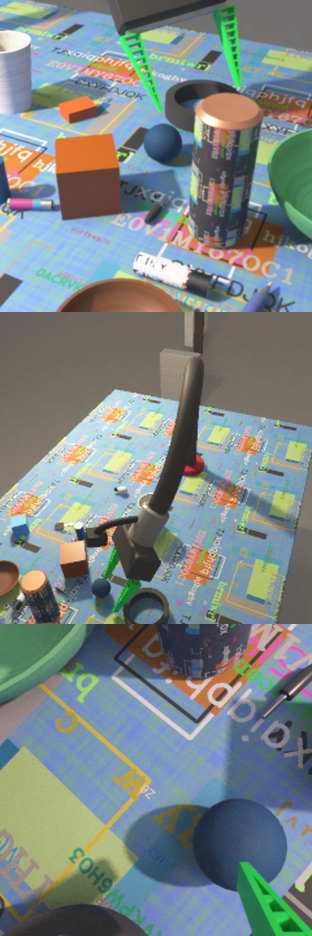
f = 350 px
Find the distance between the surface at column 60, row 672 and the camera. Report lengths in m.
approx. 0.225 m

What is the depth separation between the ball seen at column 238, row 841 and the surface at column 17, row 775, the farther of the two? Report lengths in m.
approx. 0.069 m

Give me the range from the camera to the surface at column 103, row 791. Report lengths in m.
approx. 0.202 m

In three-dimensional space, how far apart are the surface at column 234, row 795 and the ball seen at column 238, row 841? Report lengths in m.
approx. 0.051 m

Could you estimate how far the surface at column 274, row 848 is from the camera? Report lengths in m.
approx. 0.146 m

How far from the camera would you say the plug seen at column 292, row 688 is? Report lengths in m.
approx. 0.191 m

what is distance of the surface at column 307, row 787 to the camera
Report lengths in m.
approx. 0.186 m

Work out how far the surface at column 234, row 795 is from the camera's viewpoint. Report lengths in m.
approx. 0.191 m

